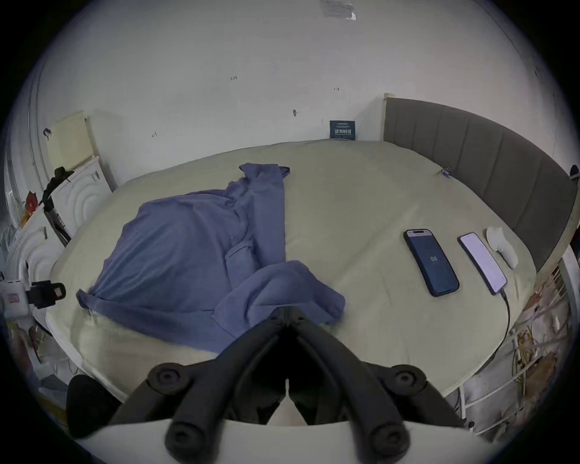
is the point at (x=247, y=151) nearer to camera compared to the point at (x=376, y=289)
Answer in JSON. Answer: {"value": false}
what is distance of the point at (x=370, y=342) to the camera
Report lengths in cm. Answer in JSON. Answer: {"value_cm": 17.5}
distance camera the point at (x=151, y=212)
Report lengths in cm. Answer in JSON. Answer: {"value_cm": 40.9}
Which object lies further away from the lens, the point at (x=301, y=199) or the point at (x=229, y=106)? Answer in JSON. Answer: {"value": "point at (x=229, y=106)"}
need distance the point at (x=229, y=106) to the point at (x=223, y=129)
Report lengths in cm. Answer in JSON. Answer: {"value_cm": 15.1}
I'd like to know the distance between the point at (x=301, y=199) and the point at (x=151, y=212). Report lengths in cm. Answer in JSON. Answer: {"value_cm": 45.0}
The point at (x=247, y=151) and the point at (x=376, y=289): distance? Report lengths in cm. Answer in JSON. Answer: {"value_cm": 90.5}
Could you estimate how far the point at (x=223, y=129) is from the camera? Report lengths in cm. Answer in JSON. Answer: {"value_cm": 90.3}
